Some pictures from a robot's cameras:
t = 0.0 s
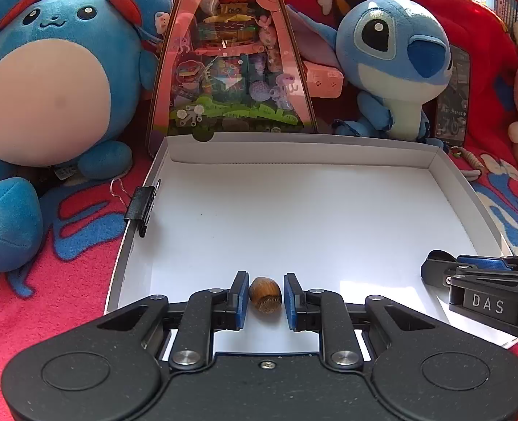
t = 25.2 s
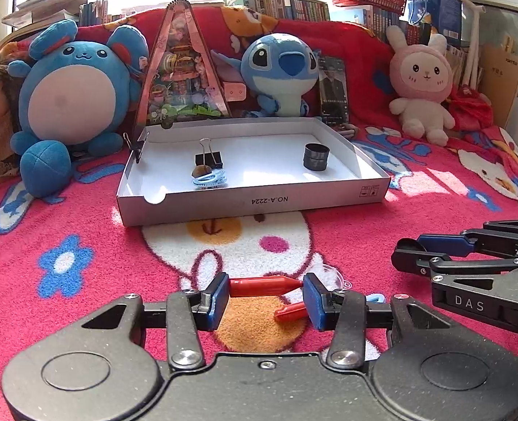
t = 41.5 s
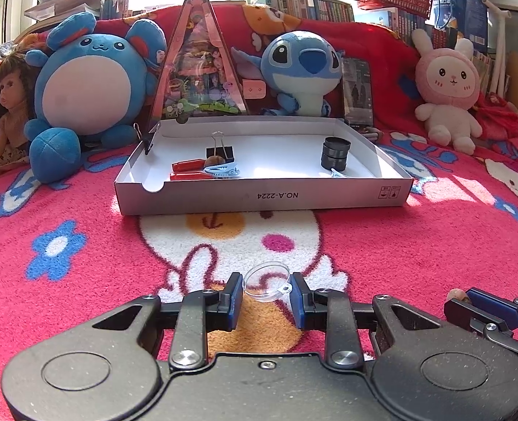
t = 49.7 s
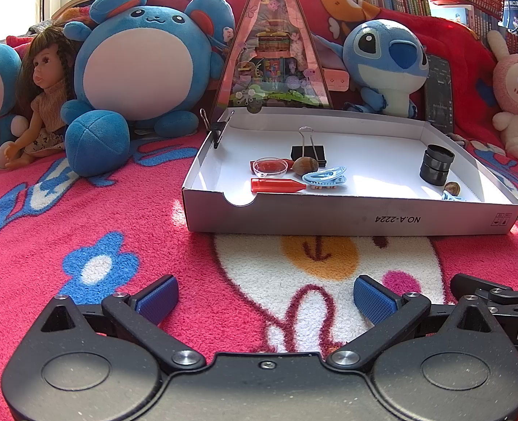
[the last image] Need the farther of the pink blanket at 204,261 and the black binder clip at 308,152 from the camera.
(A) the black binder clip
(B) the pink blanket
(A) the black binder clip
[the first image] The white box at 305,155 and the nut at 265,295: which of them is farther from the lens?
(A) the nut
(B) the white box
(B) the white box
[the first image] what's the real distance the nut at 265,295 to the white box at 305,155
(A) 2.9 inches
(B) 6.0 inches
(B) 6.0 inches
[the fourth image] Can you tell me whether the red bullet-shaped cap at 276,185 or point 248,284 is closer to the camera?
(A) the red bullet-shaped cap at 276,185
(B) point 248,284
(B) point 248,284
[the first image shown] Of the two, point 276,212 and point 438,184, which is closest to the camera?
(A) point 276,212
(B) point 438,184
(A) point 276,212
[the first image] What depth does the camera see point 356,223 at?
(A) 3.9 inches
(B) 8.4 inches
(B) 8.4 inches
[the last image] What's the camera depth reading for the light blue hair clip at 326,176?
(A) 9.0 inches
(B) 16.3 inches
(A) 9.0 inches
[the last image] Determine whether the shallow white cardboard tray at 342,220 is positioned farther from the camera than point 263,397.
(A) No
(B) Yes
(B) Yes
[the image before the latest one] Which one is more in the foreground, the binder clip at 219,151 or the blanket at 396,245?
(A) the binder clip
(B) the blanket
(B) the blanket
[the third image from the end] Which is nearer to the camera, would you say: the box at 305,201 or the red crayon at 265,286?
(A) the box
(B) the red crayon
(B) the red crayon
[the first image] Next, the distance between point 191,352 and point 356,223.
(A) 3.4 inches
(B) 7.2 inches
(B) 7.2 inches
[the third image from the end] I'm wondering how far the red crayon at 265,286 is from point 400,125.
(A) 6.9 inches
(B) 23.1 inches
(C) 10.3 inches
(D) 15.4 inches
(B) 23.1 inches
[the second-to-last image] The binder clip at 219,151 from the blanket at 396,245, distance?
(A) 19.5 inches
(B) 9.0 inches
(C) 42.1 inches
(B) 9.0 inches
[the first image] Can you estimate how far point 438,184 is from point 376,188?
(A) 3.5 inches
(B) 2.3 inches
(A) 3.5 inches
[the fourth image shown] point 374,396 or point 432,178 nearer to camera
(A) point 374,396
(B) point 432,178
(A) point 374,396
